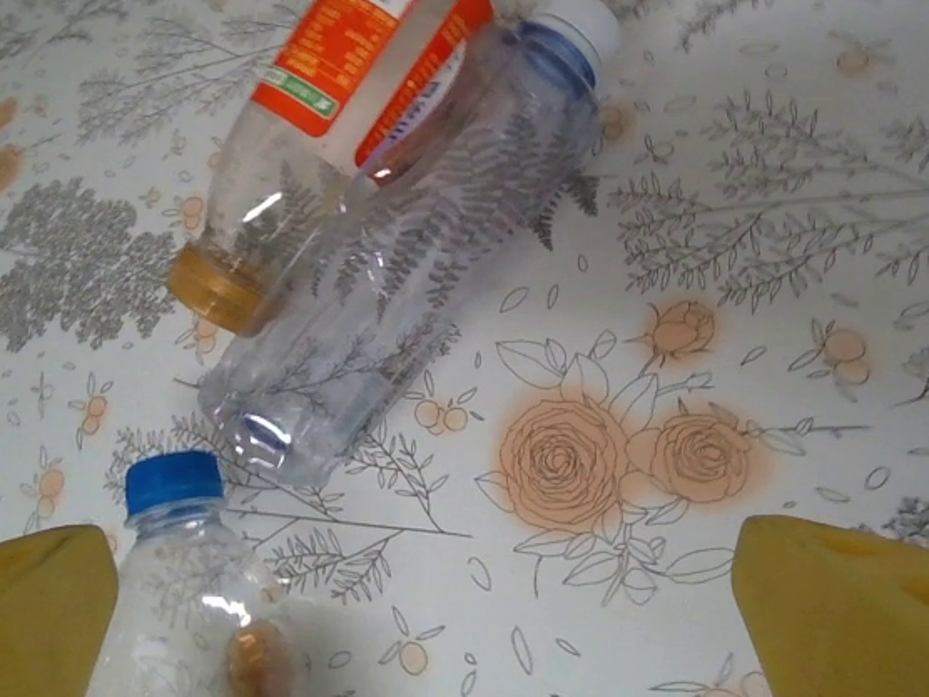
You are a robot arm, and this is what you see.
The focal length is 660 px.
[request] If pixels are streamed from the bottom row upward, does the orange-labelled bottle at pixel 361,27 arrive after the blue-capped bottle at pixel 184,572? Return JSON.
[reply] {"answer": "yes"}
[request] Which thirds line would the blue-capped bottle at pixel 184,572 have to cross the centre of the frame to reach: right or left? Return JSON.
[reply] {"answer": "right"}
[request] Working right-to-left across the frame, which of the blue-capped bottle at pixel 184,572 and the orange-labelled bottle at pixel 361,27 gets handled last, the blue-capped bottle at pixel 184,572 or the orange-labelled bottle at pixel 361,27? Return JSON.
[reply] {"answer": "the blue-capped bottle"}
